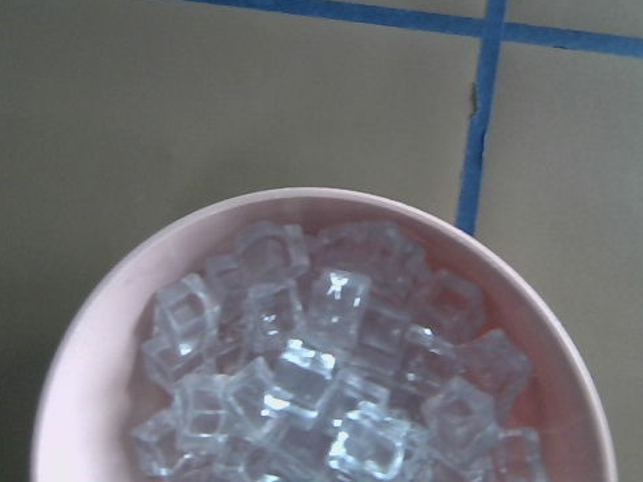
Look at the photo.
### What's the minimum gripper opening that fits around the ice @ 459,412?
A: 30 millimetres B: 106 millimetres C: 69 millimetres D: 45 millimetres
A: 30 millimetres

